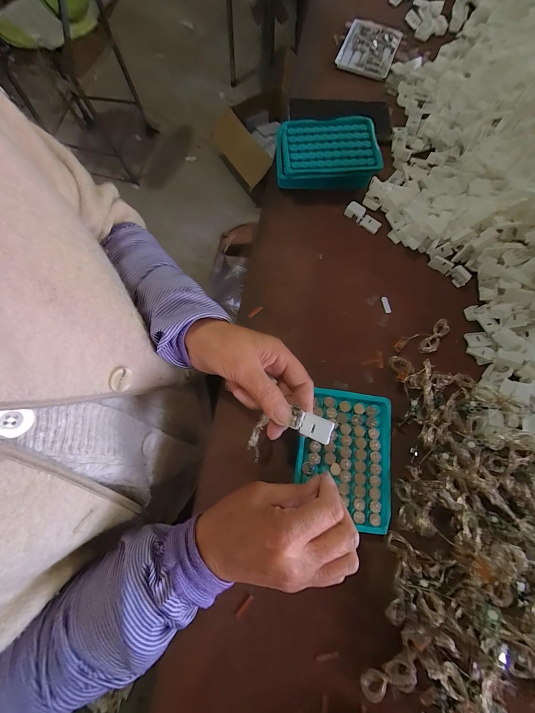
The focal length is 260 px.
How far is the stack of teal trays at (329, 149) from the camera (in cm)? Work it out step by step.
Edge pixels: (275, 153), (381, 154)
Actual size ≈ 15.9 cm
Size in the image = √((381 − 275)² + (154 − 153)²) = 106 px
Distance = focal length × actual size ÷ size in the image = 260 × 15.9 ÷ 106 = 39.0 cm
